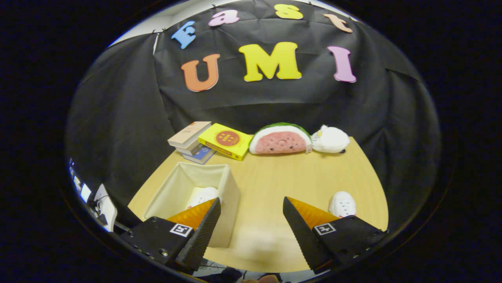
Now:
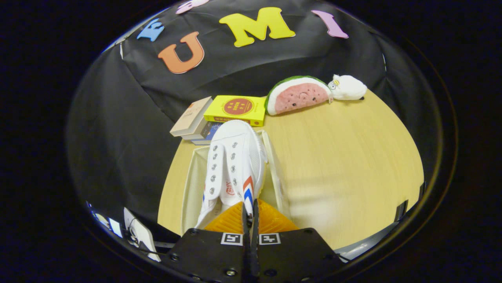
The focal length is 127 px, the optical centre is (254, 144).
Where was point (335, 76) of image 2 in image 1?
[323, 126]
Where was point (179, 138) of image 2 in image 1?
[173, 148]
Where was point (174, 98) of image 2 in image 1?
[182, 111]
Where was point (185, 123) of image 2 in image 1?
[182, 138]
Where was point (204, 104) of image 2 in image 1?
[203, 127]
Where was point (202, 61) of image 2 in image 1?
[214, 86]
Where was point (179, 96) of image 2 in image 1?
[186, 111]
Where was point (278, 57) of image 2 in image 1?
[278, 100]
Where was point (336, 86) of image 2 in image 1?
[318, 137]
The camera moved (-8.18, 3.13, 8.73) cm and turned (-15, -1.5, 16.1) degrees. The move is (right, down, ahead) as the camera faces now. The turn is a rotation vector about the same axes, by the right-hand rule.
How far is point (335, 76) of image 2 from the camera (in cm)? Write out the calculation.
Same point in image 1: (323, 126)
Lens distortion: too large to triangulate
Depth ≈ 43.0 cm
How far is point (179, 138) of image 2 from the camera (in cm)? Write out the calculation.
Same point in image 1: (173, 148)
Lens distortion: too large to triangulate
Depth ≈ 93.8 cm
